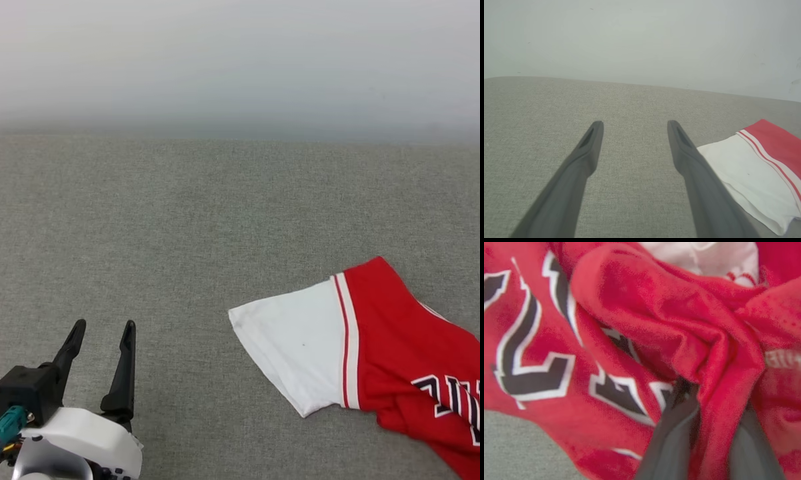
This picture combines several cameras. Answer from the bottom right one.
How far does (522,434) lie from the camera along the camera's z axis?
0.563 feet

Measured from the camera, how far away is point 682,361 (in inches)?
3.58

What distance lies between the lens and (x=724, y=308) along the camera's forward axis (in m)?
0.087

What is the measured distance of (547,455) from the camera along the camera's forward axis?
0.165 m

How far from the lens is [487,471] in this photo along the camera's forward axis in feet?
0.606
